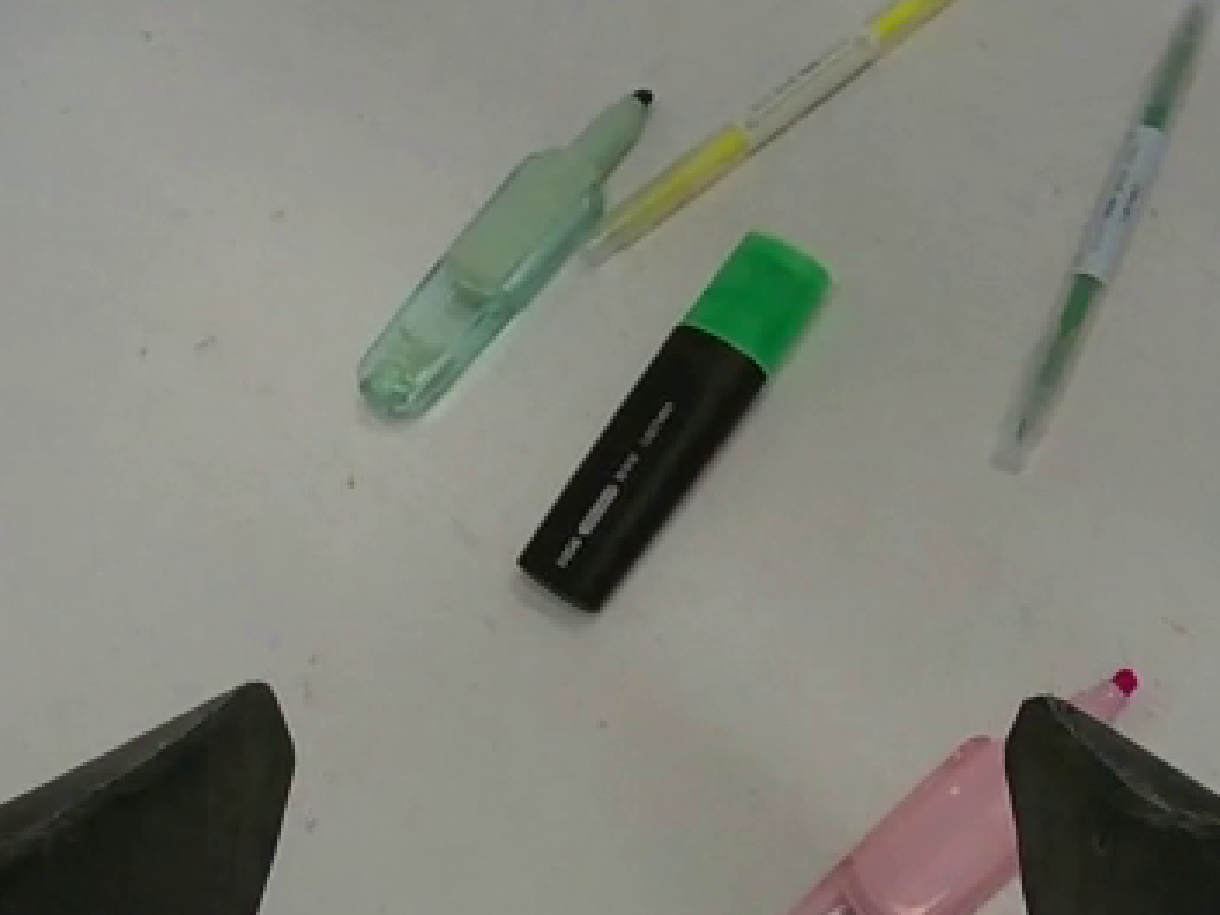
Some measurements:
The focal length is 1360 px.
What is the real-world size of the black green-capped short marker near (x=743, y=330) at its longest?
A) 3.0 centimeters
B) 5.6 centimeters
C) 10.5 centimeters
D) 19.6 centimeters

C) 10.5 centimeters

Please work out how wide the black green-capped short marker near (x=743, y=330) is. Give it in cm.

2.6 centimeters.

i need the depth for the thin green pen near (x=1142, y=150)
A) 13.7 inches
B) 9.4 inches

A) 13.7 inches

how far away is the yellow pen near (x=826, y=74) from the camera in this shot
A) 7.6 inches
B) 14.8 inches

B) 14.8 inches

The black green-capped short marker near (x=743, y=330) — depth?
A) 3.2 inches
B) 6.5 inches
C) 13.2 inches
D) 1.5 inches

C) 13.2 inches

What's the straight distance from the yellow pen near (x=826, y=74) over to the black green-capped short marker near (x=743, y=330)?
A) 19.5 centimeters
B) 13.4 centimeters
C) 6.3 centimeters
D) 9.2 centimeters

D) 9.2 centimeters

